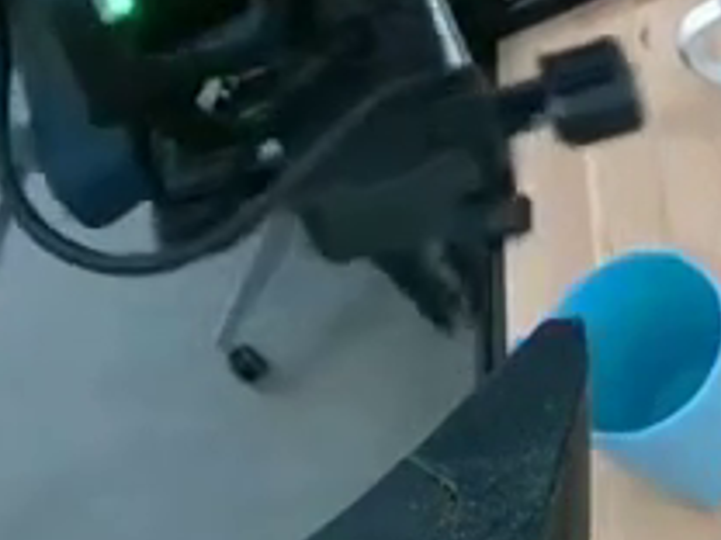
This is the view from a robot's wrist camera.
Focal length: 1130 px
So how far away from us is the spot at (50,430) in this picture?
227.9 cm.
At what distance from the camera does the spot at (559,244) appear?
64.8 cm.
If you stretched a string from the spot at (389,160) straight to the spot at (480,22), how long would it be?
44.8 cm.
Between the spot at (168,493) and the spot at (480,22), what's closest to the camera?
The spot at (480,22).
